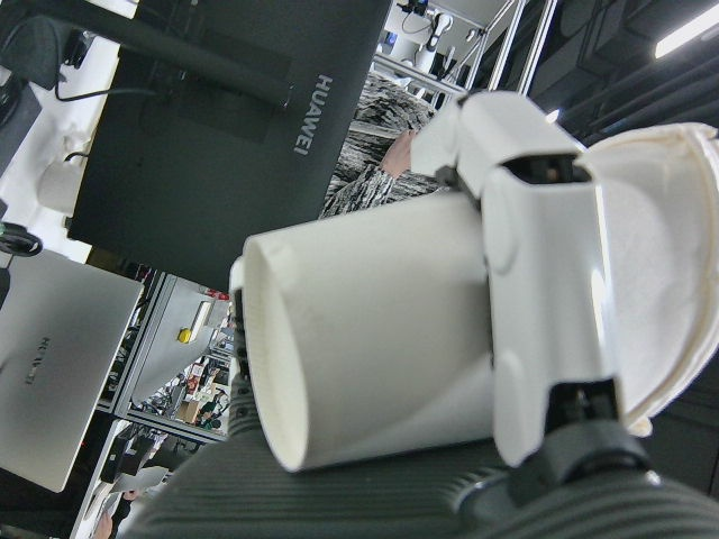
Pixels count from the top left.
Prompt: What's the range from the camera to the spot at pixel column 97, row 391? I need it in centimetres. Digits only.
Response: 73.4

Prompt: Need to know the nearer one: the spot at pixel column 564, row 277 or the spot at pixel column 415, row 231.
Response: spot at pixel column 564, row 277

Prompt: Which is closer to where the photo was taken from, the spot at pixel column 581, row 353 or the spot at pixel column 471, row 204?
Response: spot at pixel column 581, row 353

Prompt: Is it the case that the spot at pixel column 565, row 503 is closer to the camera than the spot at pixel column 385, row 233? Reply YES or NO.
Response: YES.

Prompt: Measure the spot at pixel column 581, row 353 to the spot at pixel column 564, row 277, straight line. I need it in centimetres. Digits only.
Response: 1.1

